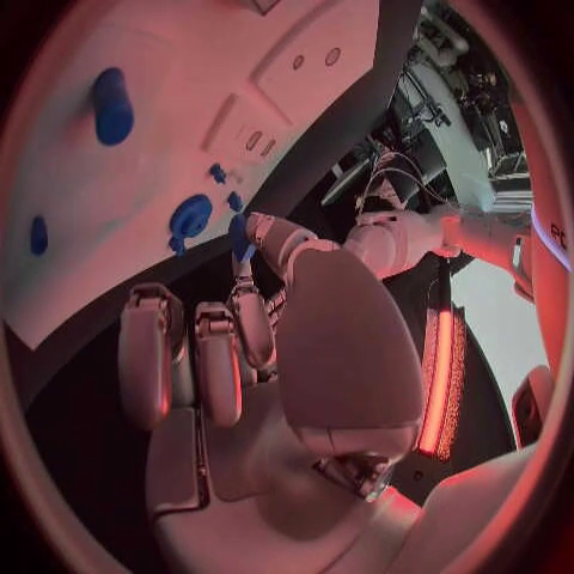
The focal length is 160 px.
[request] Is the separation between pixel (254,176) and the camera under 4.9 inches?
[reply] no
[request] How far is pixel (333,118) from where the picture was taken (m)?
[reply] 0.225
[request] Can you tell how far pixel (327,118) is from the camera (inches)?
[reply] 8.4
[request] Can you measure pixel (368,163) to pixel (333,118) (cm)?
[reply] 131.4
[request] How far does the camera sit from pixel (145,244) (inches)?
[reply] 6.0
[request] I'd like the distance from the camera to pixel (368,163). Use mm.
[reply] 1158
